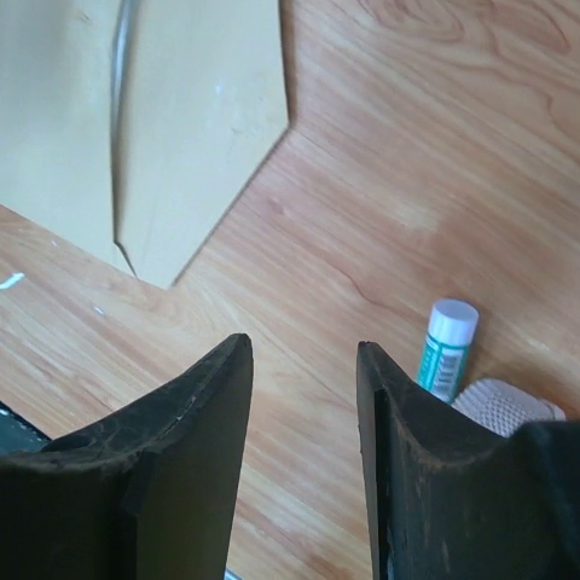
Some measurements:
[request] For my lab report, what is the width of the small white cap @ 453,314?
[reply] Approximately 1.9 cm.
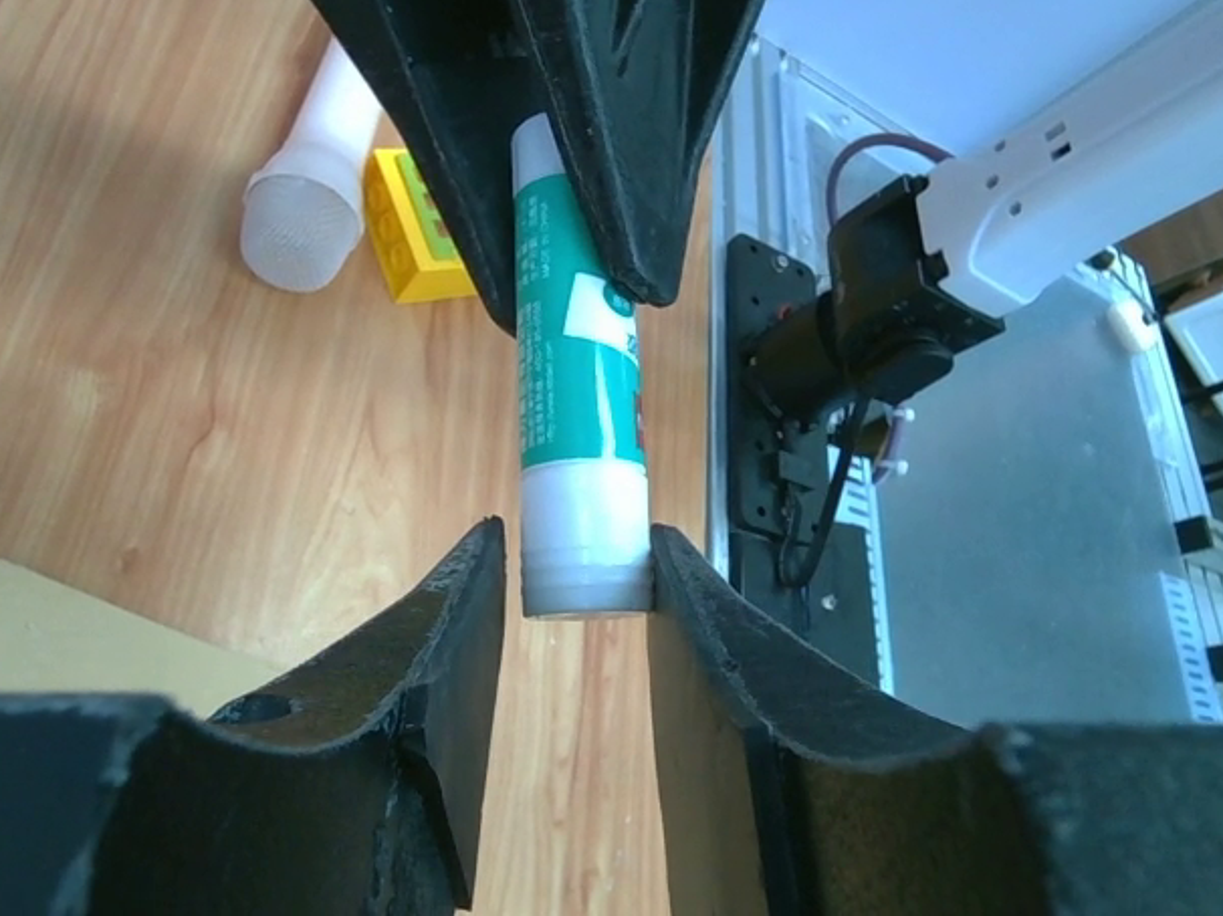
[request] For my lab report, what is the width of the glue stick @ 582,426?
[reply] Approximately 1.8 cm.
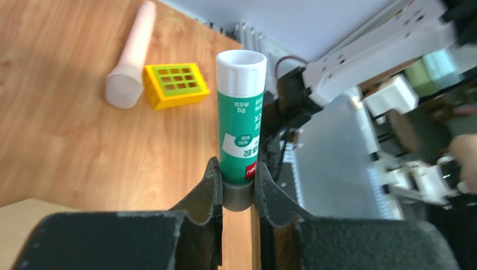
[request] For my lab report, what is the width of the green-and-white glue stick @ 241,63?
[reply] Approximately 1.8 cm.
